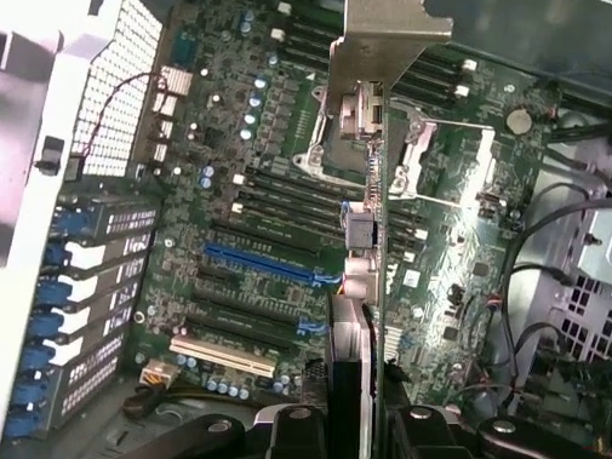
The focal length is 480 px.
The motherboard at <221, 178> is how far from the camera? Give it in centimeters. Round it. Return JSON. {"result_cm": 39}
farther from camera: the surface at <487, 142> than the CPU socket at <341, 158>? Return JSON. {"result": false}
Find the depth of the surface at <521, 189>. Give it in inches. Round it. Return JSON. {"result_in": 15}
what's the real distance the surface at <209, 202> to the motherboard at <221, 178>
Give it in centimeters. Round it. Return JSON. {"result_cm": 2}
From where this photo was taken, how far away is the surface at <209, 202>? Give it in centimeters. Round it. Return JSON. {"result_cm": 39}
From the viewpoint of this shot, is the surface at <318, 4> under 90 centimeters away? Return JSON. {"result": true}
